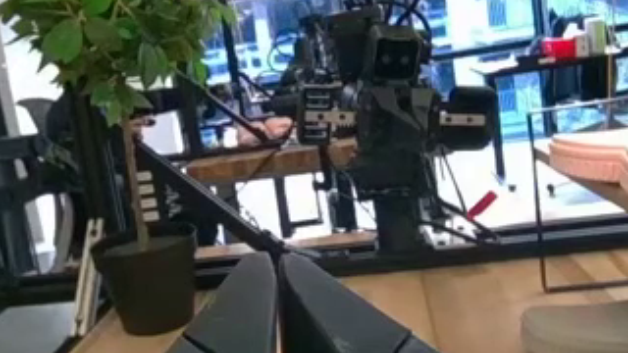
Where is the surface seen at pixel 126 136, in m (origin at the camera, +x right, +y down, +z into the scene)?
(-0.206, -0.044, 0.679)

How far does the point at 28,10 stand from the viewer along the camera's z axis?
570mm

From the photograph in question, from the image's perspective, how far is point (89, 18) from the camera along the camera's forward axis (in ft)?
1.89

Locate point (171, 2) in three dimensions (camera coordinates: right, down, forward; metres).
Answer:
(-0.141, -0.172, 0.618)

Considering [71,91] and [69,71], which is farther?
[71,91]

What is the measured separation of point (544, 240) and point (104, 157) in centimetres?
51.9

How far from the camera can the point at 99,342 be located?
66.8 cm

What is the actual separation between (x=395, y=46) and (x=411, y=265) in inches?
10.80

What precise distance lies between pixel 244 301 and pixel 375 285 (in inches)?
26.26

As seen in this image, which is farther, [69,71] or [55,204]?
[55,204]

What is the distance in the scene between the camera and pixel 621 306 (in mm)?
551

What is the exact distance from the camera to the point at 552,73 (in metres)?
3.77

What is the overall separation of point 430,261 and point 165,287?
0.31 m

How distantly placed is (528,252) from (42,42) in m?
0.57

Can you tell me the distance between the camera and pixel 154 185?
0.81 m

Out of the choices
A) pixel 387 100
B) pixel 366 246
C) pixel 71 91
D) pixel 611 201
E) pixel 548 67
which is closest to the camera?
pixel 611 201

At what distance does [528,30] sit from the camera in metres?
4.08

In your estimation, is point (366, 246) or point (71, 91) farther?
point (366, 246)

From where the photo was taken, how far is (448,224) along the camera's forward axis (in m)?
0.79

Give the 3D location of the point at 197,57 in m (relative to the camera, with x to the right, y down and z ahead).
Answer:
(-0.123, -0.124, 0.655)

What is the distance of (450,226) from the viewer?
0.79m

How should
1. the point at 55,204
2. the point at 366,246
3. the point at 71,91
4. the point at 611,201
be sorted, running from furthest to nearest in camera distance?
the point at 55,204 > the point at 366,246 > the point at 71,91 > the point at 611,201

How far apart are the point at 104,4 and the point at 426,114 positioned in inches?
12.82
